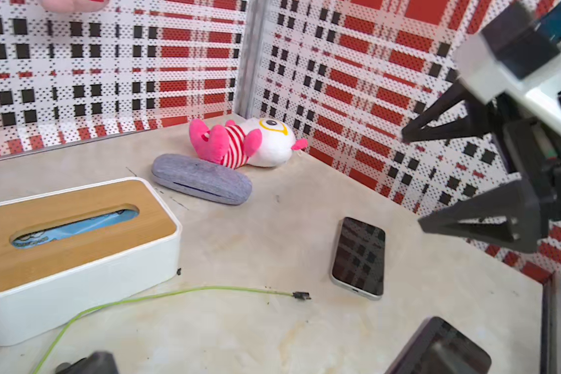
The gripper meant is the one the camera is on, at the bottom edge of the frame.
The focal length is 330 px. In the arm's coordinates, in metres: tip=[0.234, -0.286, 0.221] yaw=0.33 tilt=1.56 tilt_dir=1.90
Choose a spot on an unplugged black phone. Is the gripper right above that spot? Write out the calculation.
Unplugged black phone: pixel (360, 243)
Spot straight below the gripper: below the image
Offset right in the image ~ 0.182 m
Offset up in the image ~ 0.346 m
Image right, in the arm's axes = (cos(yaw), sin(yaw)) = (cos(0.33), sin(0.33)) = (0.946, 0.324)
Image up, in the arm's axes = (-sin(yaw), cos(yaw)) = (-0.324, 0.946)
Move = offset right * image right + offset up * image up = 0.182 * (0.946, 0.324) + 0.346 * (-0.324, 0.946) = (0.060, 0.386) m
Target = tip + move = (0.234, -0.286) + (0.060, 0.386) = (0.294, 0.100) m
Length of the move = sqrt(0.060**2 + 0.386**2) = 0.391 m
Lined up (within 0.02 m)? 0.391 >= 0.02, so no
